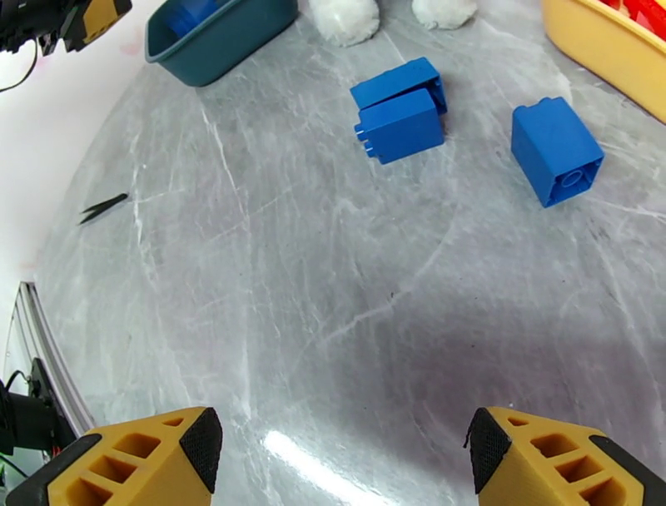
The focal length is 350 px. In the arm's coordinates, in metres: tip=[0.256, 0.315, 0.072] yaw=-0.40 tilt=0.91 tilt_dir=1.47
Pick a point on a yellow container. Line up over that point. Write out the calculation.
Yellow container: at (588, 30)
Where the gripper would land: (399, 412)
Error right in the image ~ 0.142 m
Error up in the image ~ 0.175 m
Image right, in the arm's axes = (cos(yaw), sin(yaw)) = (cos(-0.40), sin(-0.40)) = (0.921, -0.389)
Image up, in the arm's axes = (-sin(yaw), cos(yaw)) = (0.389, 0.921)
Move = error right * image right + error up * image up = 0.142 * (0.921, -0.389) + 0.175 * (0.389, 0.921) = (0.199, 0.106) m
Goal = tip + move = (0.256, 0.315) + (0.199, 0.106) = (0.455, 0.421) m
Distance to move = sqrt(0.199**2 + 0.106**2) = 0.225 m
Already lined up (within 0.02 m)? 0.225 >= 0.02, so no
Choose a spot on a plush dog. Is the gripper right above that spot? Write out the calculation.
Plush dog: at (345, 22)
Where the gripper would land: (399, 412)
Error right in the image ~ -0.010 m
Error up in the image ~ 0.252 m
Image right, in the arm's axes = (cos(yaw), sin(yaw)) = (cos(-0.40), sin(-0.40)) = (0.921, -0.389)
Image up, in the arm's axes = (-sin(yaw), cos(yaw)) = (0.389, 0.921)
Move = error right * image right + error up * image up = -0.010 * (0.921, -0.389) + 0.252 * (0.389, 0.921) = (0.089, 0.236) m
Goal = tip + move = (0.256, 0.315) + (0.089, 0.236) = (0.345, 0.551) m
Distance to move = sqrt(0.089**2 + 0.236**2) = 0.252 m
Lined up (within 0.02 m)? 0.252 >= 0.02, so no
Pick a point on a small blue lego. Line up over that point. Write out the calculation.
Small blue lego: at (556, 150)
Where the gripper would land: (399, 412)
Error right in the image ~ 0.086 m
Error up in the image ~ 0.099 m
Image right, in the arm's axes = (cos(yaw), sin(yaw)) = (cos(-0.40), sin(-0.40)) = (0.921, -0.389)
Image up, in the arm's axes = (-sin(yaw), cos(yaw)) = (0.389, 0.921)
Move = error right * image right + error up * image up = 0.086 * (0.921, -0.389) + 0.099 * (0.389, 0.921) = (0.118, 0.058) m
Goal = tip + move = (0.256, 0.315) + (0.118, 0.058) = (0.374, 0.373) m
Distance to move = sqrt(0.118**2 + 0.058**2) = 0.131 m
Already lined up (within 0.02 m)? 0.131 >= 0.02, so no
